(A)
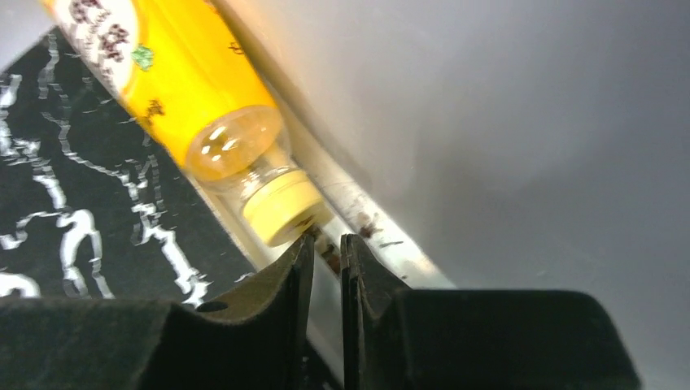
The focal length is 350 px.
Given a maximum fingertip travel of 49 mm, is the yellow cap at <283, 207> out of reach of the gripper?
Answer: No
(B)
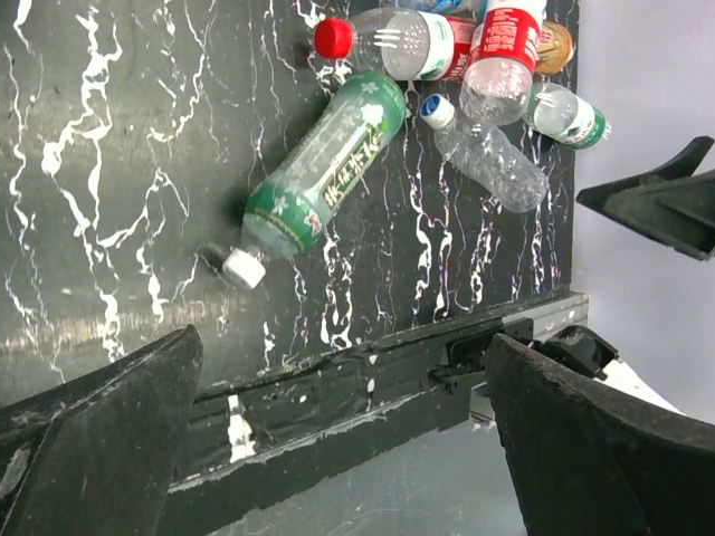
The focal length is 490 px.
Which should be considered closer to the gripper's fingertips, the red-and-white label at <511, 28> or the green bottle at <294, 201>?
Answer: The green bottle
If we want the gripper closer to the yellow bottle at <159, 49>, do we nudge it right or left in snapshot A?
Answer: Left
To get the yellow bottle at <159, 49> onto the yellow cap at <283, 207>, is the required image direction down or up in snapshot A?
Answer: Down
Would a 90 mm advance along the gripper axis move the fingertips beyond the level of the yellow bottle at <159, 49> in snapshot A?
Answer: Yes
